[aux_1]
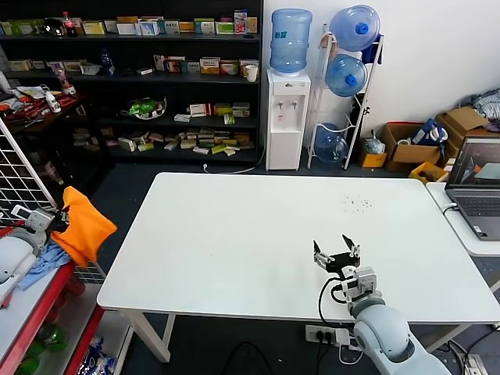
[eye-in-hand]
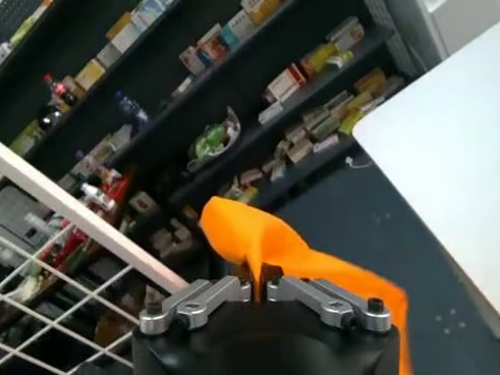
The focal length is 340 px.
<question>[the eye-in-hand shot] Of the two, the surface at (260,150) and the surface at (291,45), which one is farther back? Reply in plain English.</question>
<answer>Looks like the surface at (260,150).</answer>
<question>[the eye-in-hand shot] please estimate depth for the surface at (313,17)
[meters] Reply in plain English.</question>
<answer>Estimated at 1.67 metres.</answer>
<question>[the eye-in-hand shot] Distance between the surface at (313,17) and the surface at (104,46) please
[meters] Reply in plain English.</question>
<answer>My estimate is 1.04 metres.</answer>
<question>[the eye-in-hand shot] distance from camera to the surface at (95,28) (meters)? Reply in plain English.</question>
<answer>Roughly 1.58 metres.</answer>
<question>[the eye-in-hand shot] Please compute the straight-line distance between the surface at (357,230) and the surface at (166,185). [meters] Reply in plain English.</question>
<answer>Approximately 1.06 metres.</answer>
